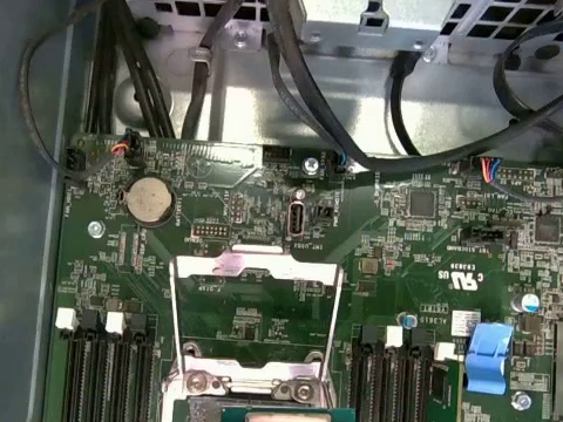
> what length is the blue clip at (487, 356)
Measure in cm. No need to be exact. Just the number.
3
> Does the width of the blue clip at (487, 356) exceed 4.2 centimetres? (Y/N)
N
